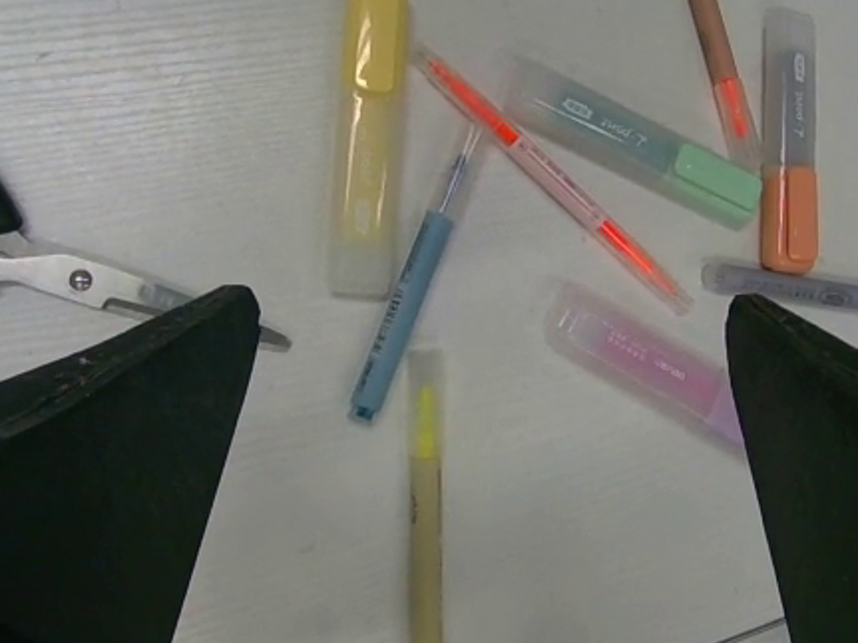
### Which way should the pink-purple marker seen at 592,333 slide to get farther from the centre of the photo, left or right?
right

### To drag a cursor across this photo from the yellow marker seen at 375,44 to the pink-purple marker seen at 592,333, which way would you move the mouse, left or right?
right

